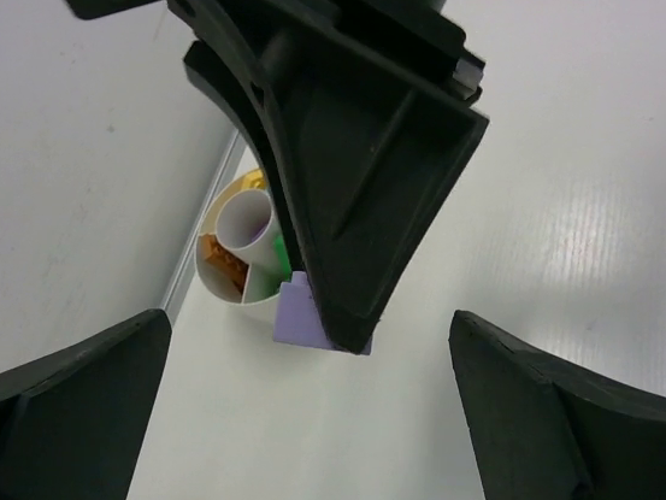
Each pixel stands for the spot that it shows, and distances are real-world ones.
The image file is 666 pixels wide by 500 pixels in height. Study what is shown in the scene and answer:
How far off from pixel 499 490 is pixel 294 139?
0.107 metres

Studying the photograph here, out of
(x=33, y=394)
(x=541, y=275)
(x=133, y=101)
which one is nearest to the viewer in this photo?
(x=33, y=394)

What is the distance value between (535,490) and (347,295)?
0.071m

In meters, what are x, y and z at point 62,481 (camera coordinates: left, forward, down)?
(0.054, 0.089, 0.046)

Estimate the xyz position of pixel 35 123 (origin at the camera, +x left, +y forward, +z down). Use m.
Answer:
(0.305, 0.478, -0.130)

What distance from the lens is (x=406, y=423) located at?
0.400m

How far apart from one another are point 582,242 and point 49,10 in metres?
0.562

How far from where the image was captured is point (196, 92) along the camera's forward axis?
25.75 inches

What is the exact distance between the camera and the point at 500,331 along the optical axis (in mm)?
121

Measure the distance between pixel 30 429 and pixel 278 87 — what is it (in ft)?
0.341

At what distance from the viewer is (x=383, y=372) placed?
0.428 m

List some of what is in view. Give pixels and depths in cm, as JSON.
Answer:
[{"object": "orange lego", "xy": [223, 258], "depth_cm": 44.6}, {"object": "metal rail", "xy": [181, 284], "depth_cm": 60.5}, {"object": "round white dish", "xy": [216, 290], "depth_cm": 44.5}]

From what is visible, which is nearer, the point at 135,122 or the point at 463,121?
the point at 463,121

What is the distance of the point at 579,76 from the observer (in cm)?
47.3

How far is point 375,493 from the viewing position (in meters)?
0.387

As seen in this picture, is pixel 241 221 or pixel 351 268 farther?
pixel 241 221

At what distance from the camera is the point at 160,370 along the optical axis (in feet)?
0.475

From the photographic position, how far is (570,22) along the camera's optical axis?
50.6 cm
